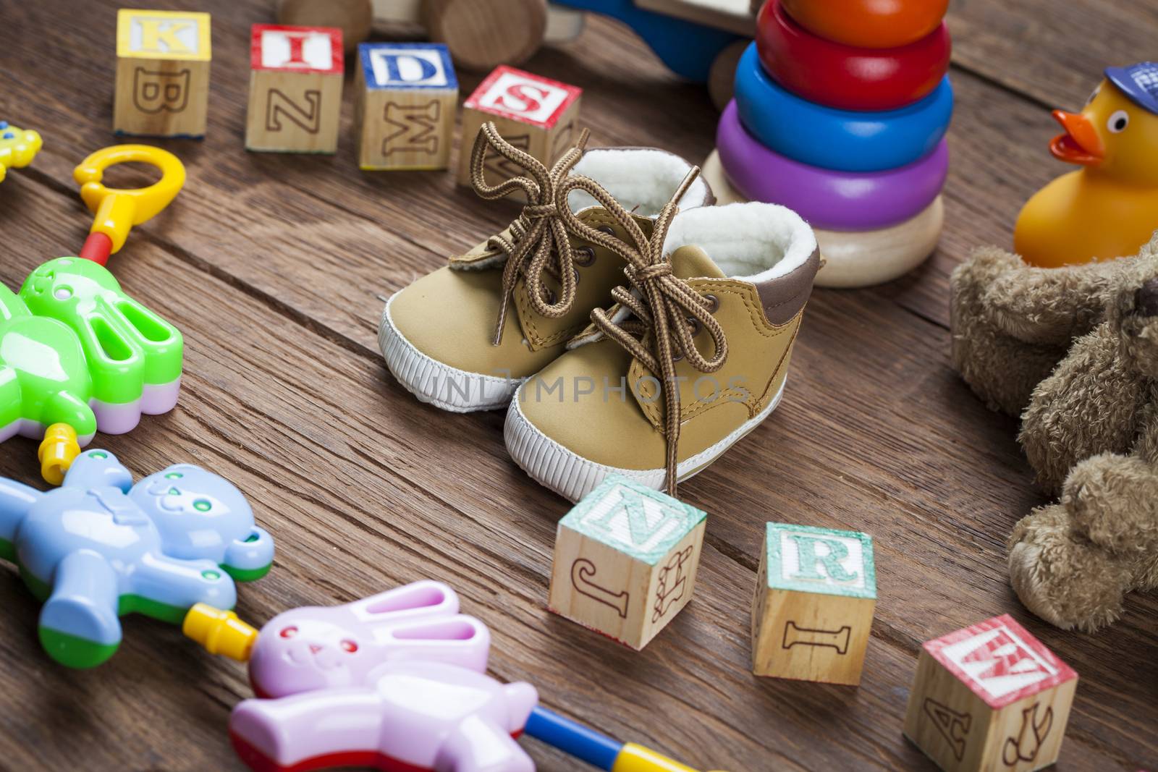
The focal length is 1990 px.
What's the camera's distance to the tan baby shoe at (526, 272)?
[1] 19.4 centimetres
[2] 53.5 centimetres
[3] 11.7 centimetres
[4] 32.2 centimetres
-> [2]
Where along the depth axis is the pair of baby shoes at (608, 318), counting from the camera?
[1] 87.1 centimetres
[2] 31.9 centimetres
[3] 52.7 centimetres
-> [3]
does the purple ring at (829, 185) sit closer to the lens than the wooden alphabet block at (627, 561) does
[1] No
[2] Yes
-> [1]
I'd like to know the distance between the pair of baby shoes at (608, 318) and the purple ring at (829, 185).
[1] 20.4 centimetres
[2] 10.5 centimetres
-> [2]
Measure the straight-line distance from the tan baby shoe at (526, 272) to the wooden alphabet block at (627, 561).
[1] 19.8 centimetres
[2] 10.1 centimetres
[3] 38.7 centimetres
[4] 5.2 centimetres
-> [2]
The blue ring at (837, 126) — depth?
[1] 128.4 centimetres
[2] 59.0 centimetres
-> [2]
